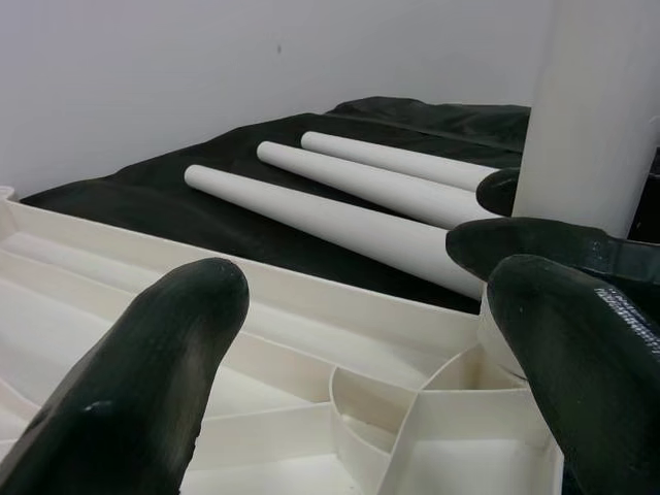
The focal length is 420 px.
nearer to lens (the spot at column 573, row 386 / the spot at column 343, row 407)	the spot at column 573, row 386
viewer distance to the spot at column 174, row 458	6.6 centimetres
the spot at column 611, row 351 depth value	6.4 centimetres
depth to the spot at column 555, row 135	12.8 centimetres
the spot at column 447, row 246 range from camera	16.3 centimetres
